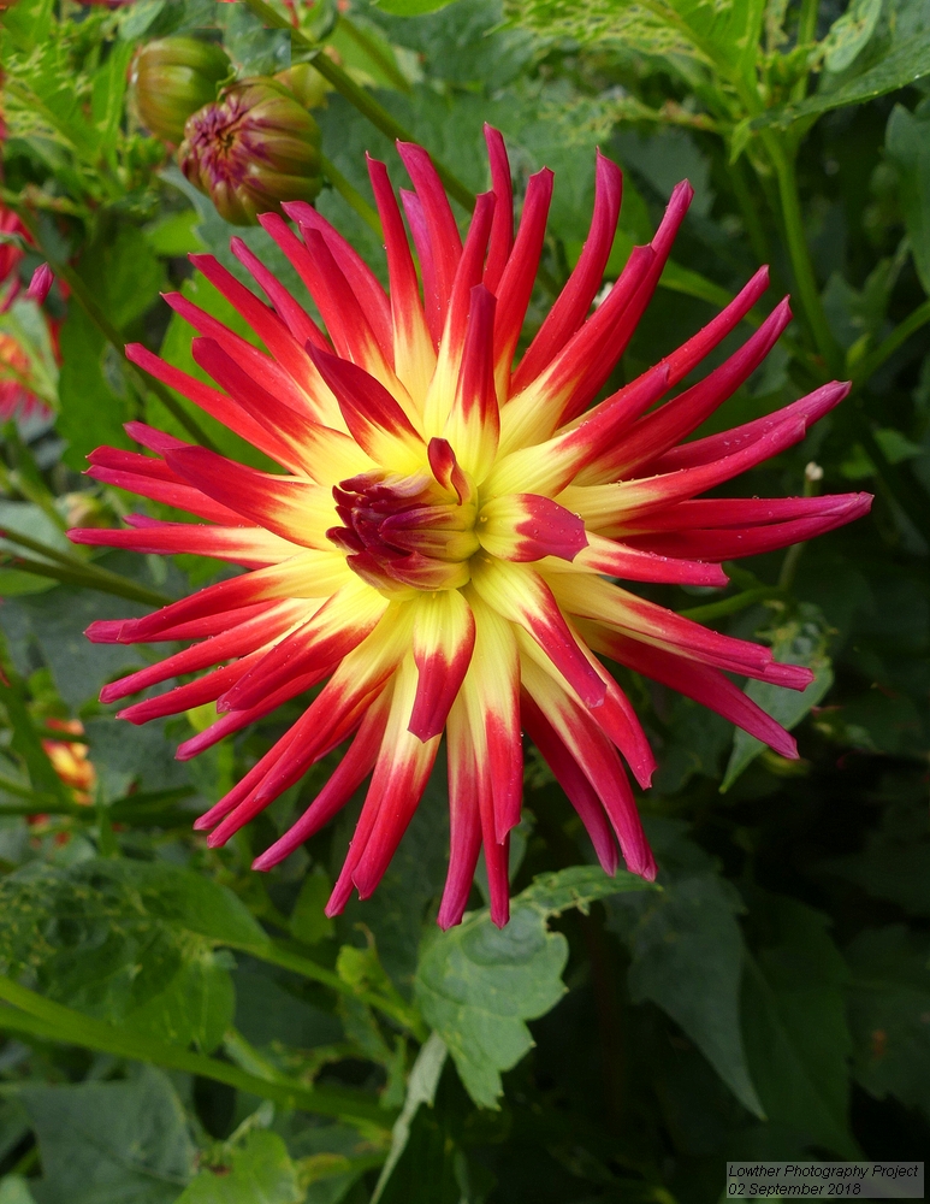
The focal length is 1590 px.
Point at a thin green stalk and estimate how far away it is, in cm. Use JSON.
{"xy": [801, 253], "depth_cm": 30.8}
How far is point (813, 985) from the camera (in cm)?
35.4
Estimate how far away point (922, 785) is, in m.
0.353
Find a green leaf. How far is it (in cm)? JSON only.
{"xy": [689, 952], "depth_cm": 32.1}
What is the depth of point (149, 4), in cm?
29.1
